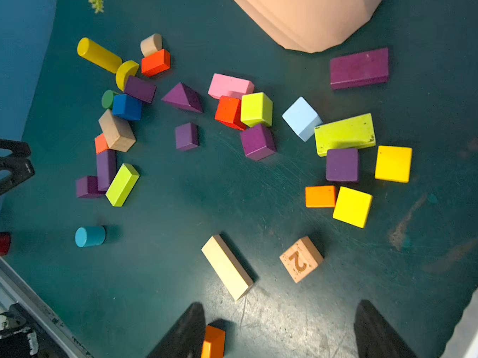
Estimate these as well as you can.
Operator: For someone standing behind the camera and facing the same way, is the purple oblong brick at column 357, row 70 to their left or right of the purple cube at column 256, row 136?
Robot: right
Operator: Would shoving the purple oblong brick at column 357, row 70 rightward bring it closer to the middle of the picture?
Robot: no
